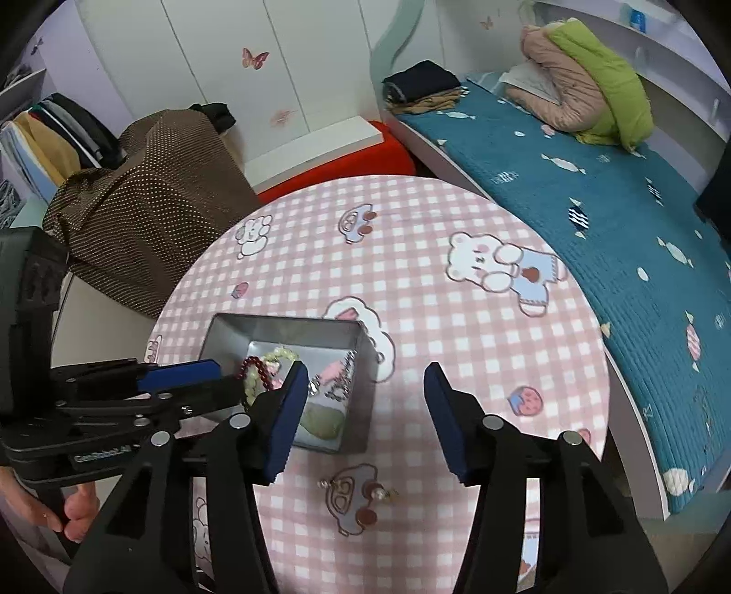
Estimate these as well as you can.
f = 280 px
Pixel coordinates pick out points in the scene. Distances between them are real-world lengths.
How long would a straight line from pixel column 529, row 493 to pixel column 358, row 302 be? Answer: approximately 24.1 cm
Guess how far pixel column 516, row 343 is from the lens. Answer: approximately 22.3 cm
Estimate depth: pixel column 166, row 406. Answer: approximately 9.6 cm
